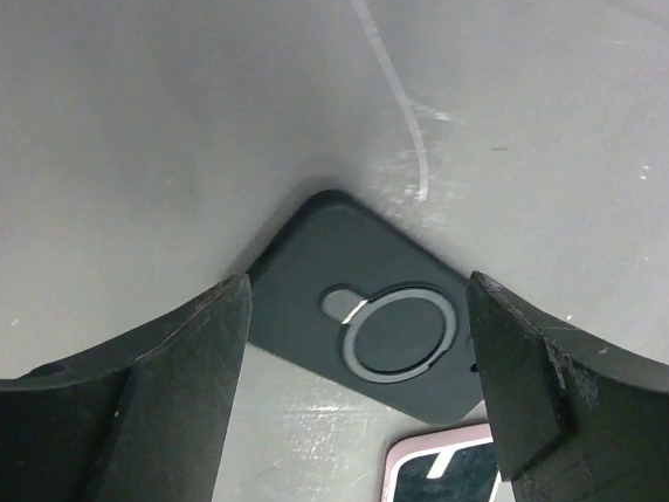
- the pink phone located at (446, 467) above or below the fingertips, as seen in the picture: Below.
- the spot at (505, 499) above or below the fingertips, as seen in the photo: Below.
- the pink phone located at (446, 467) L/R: Right.
